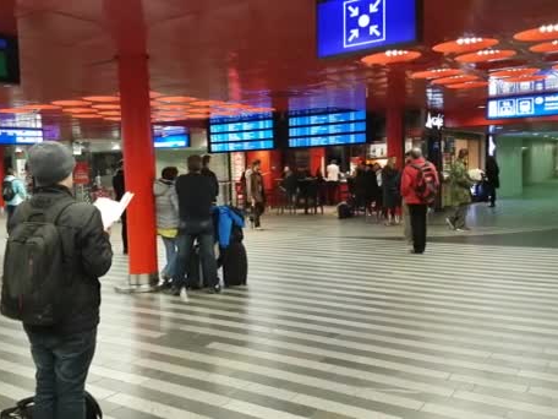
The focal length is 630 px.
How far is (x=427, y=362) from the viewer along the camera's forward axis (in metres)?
4.73

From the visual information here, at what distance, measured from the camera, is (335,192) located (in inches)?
930

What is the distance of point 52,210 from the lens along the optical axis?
2.60 metres

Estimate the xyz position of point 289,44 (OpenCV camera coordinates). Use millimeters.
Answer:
(139, -2232, 8611)

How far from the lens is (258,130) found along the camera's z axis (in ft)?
63.7

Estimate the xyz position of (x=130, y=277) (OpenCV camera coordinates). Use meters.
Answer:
(-1.88, 0.86, 7.94)

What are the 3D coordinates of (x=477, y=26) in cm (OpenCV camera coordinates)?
(240, -221, 777)

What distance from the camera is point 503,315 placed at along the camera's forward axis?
617cm

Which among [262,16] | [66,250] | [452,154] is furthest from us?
[452,154]

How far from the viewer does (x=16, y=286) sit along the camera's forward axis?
2.52 m

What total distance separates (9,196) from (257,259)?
212 inches

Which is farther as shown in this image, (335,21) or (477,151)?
(477,151)

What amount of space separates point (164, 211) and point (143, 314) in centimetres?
156

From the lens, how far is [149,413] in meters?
3.81

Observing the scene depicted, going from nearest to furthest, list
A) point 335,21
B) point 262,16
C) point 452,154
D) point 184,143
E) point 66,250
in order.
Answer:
point 66,250, point 335,21, point 262,16, point 452,154, point 184,143

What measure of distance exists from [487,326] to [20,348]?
4.09 metres

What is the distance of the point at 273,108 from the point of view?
17.7m

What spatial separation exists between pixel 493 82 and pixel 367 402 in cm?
1077

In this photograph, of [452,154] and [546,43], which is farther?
[452,154]

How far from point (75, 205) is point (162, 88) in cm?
1048

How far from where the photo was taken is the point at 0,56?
6534mm

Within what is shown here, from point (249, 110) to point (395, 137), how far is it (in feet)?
14.0
